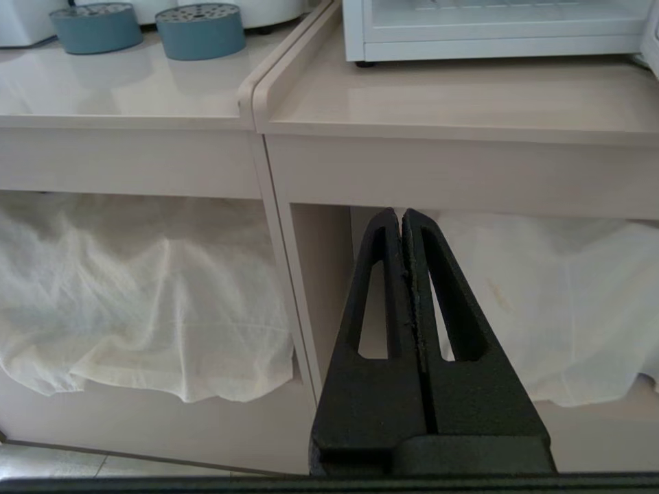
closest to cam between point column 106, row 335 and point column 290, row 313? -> It looks like point column 290, row 313 is nearer.
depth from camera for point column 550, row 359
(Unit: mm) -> I'd say 679 mm.
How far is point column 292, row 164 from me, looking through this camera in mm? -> 485 mm from the camera.
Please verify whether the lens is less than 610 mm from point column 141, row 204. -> no
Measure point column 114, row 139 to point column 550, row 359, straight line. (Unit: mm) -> 675 mm or so.
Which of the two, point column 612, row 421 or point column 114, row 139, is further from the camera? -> Point column 612, row 421.
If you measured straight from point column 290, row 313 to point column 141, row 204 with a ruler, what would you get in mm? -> About 367 mm, straight-line.
